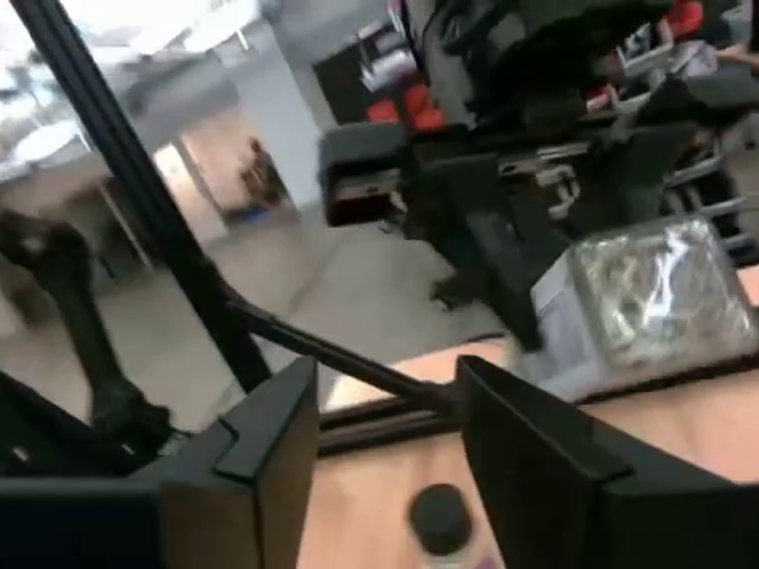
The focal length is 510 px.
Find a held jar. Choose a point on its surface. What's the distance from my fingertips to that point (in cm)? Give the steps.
Where the fingertips would meet: at (385, 375), depth ≈ 10.9 cm
Held jar: at (652, 293), depth ≈ 14.4 cm
Ahead = object depth - fingertip depth = 14.4 - 10.9 = 3.5 cm
Right of the fingertips ≈ 7.9 cm
Down from the fingertips ≈ -1.7 cm
Distance = √(ahead² + right² + down²) = √(3.5² + 7.9² + (-1.7)²) = 8.8 cm
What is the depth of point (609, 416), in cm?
50.2
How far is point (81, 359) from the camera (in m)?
0.70
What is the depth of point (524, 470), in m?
0.08
